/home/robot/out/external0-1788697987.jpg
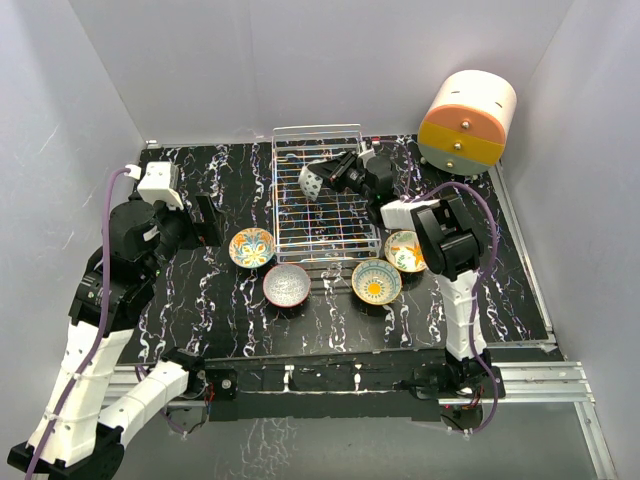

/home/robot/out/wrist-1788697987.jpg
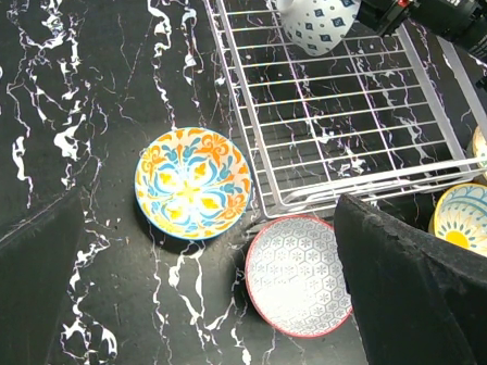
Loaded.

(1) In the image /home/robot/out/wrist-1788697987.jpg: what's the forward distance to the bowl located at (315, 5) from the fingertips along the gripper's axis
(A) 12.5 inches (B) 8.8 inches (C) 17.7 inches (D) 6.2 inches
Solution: A
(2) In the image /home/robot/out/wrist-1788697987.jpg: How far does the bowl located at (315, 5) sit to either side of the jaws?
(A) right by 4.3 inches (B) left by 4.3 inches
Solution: A
